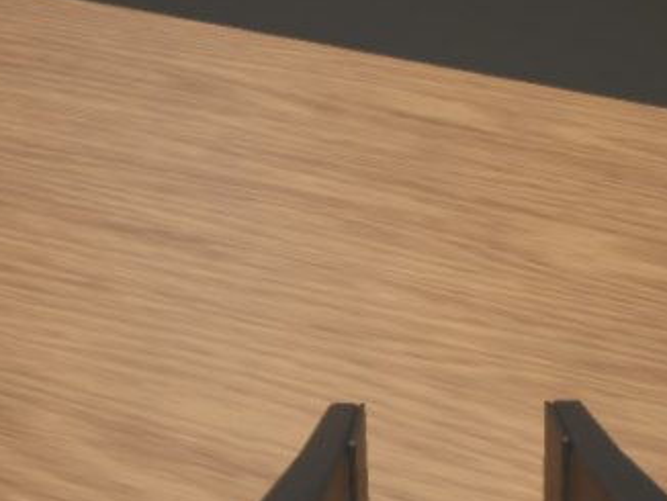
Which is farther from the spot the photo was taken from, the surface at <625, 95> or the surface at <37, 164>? the surface at <625, 95>
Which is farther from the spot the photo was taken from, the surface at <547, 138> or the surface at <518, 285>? the surface at <547, 138>
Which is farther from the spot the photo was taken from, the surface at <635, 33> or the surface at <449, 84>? the surface at <635, 33>
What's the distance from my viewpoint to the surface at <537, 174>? 335mm
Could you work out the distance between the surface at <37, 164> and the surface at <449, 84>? 213mm
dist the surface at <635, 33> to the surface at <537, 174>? 1959mm
